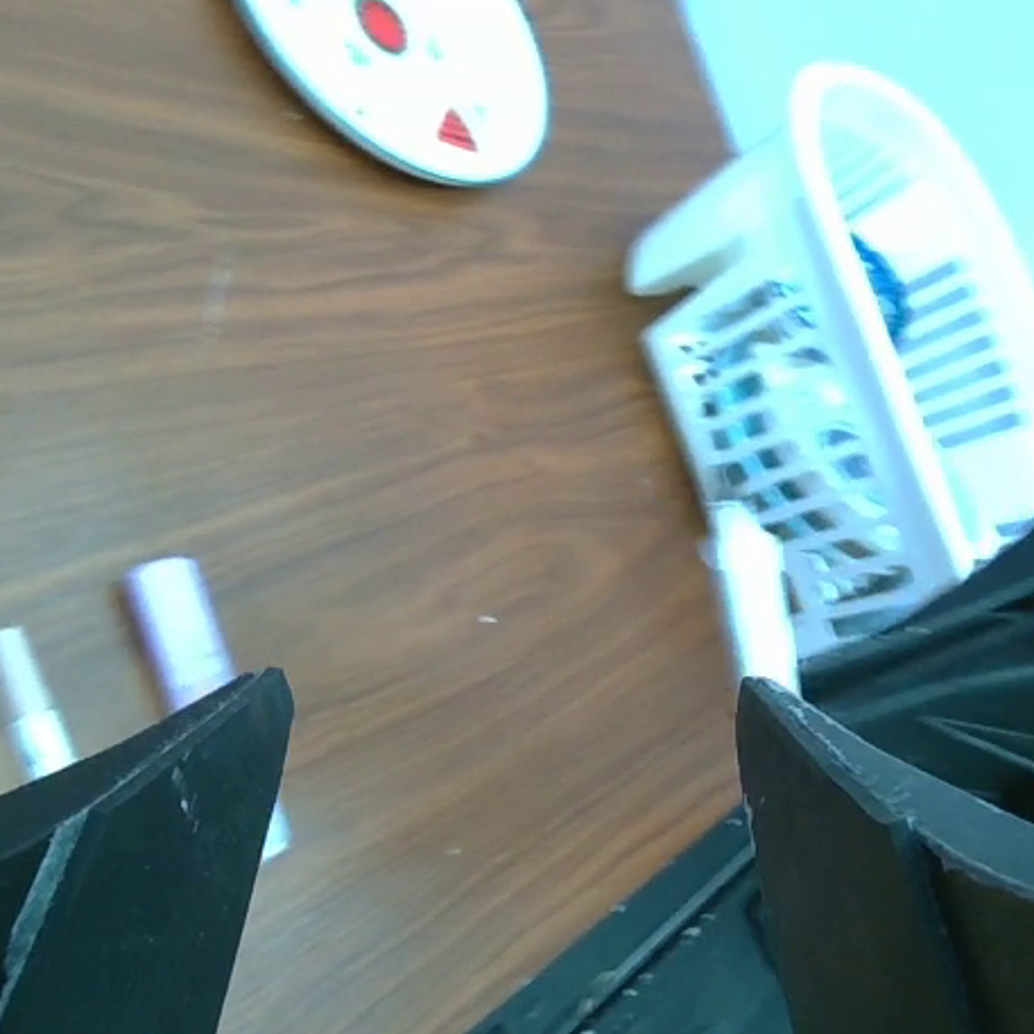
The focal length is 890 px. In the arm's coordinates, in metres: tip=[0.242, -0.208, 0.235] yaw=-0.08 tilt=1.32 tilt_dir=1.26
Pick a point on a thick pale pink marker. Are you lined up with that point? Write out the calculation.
Thick pale pink marker: at (168, 598)
Going straight down, the gripper lands at: (97, 801)
Gap right in the picture ≈ 0.006 m
Gap up in the picture ≈ 0.071 m
Picture right, in the arm's axes = (cos(yaw), sin(yaw)) = (cos(-0.08), sin(-0.08)) = (0.997, -0.080)
Picture up, in the arm's axes = (-sin(yaw), cos(yaw)) = (0.080, 0.997)
Move = gap right × picture right + gap up × picture up = 0.006 × (0.997, -0.080) + 0.071 × (0.080, 0.997) = (0.012, 0.070) m
New position = tip + move = (0.242, -0.208) + (0.012, 0.070) = (0.254, -0.138) m
Distance to move = √(0.012² + 0.070²) = 0.071 m
Lined up (within 0.02 m)? 0.071 ≥ 0.02, so no
